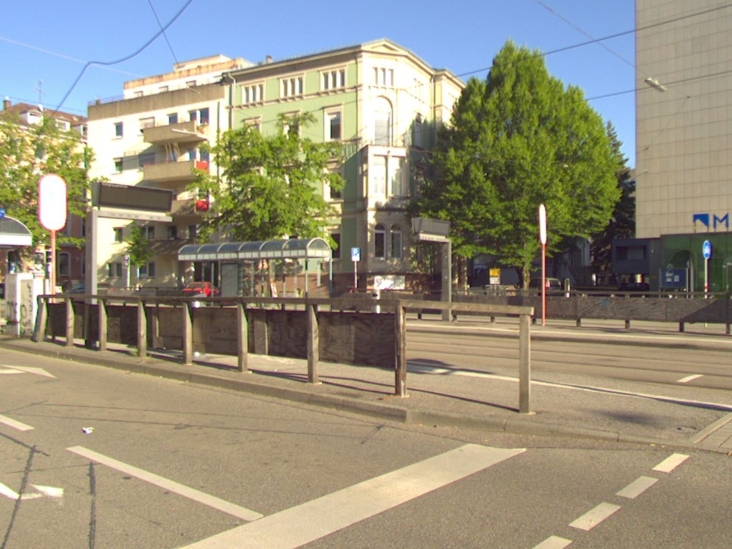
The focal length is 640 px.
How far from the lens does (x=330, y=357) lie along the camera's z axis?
26.4ft

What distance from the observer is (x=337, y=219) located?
4185 centimetres

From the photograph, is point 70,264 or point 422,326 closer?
point 422,326

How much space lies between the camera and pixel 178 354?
1119 centimetres

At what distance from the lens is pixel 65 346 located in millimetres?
12757

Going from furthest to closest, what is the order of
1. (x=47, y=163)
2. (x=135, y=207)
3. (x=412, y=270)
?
(x=47, y=163) → (x=412, y=270) → (x=135, y=207)

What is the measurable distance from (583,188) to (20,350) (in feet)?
103

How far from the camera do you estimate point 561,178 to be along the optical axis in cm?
3486

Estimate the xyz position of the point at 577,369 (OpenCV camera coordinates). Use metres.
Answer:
(3.43, 1.50, 10.30)

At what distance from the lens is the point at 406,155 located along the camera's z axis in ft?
133

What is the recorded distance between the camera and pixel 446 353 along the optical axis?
505 inches

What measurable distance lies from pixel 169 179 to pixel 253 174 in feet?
41.4

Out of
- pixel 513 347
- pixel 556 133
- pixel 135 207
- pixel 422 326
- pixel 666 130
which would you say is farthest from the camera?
pixel 666 130

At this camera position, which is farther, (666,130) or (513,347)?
(666,130)

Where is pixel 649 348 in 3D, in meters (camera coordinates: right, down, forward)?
(6.19, 1.56, 13.82)

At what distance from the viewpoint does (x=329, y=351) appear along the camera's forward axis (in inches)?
313

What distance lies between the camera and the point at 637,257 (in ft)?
238

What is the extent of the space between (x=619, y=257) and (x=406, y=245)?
42.6 metres

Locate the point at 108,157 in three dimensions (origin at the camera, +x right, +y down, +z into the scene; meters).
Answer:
(-20.90, -9.25, 52.28)

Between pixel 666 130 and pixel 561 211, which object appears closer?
pixel 561 211

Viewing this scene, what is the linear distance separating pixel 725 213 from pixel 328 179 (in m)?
22.8

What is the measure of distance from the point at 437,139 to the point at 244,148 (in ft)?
41.8

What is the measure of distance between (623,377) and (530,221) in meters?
32.0
